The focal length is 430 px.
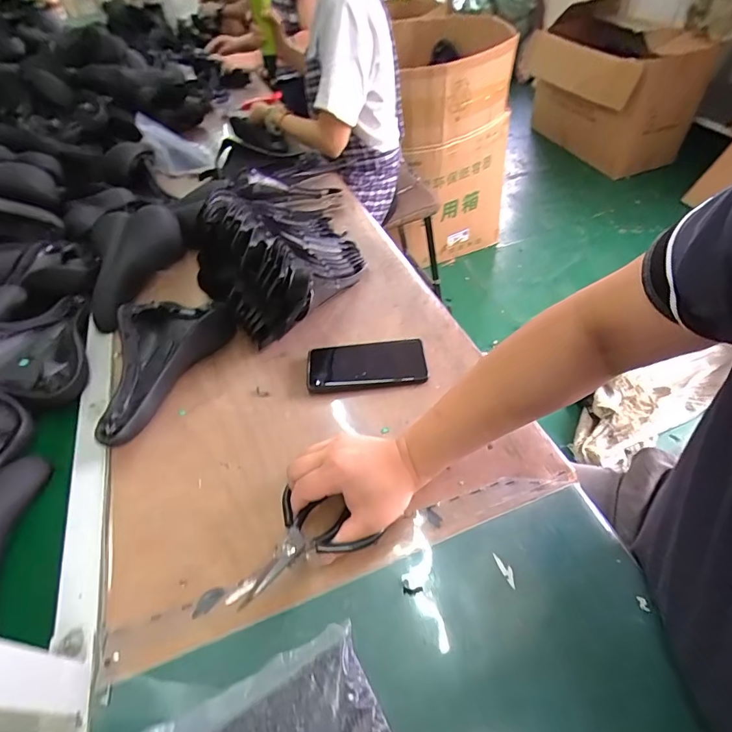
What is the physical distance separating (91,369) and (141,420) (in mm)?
164

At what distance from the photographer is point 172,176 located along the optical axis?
1.07 meters

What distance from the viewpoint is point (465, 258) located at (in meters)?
1.97

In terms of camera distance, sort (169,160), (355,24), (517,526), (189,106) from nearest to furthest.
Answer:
1. (517,526)
2. (355,24)
3. (169,160)
4. (189,106)

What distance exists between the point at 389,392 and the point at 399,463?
0.14 meters

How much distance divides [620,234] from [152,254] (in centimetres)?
190.3

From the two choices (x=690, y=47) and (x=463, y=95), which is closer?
(x=463, y=95)

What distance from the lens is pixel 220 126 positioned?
1.25 meters

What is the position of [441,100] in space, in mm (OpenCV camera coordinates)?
(221, -775, 1251)

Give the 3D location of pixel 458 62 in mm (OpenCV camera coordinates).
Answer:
(258, -847, 1194)

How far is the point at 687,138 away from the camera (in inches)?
73.47

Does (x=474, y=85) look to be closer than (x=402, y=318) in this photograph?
No

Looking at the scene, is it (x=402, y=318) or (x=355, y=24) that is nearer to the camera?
(x=402, y=318)

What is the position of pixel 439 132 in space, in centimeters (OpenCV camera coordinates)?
(22.9, -73.3, 134.4)

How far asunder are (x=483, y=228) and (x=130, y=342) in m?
1.64

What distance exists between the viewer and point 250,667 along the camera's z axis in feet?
1.23

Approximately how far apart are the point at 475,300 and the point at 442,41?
924 millimetres

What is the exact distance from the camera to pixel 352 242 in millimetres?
784

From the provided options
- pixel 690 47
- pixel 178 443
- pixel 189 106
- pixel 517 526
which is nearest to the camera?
pixel 517 526

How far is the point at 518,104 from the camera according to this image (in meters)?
2.37

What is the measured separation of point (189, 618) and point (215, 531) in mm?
86

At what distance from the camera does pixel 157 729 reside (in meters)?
0.35

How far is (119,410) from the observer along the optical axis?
0.54m
